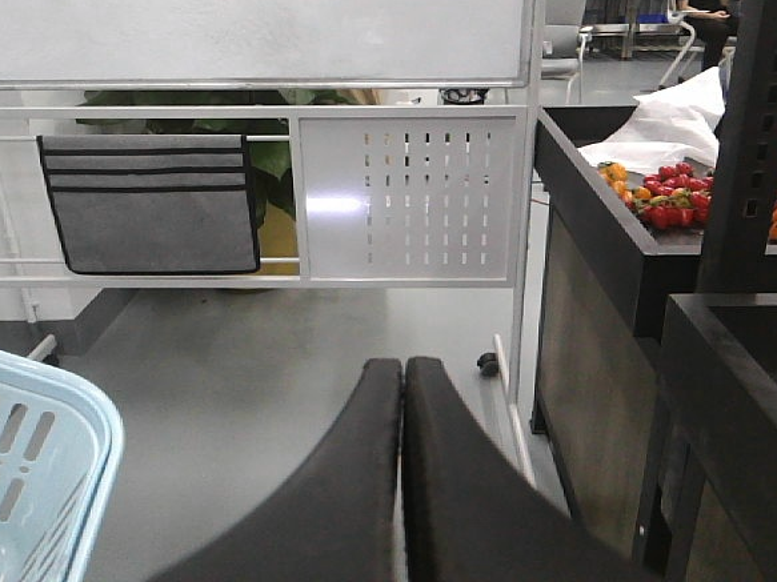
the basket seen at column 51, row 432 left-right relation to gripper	Left.
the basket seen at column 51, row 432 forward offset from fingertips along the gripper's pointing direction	237 millimetres.
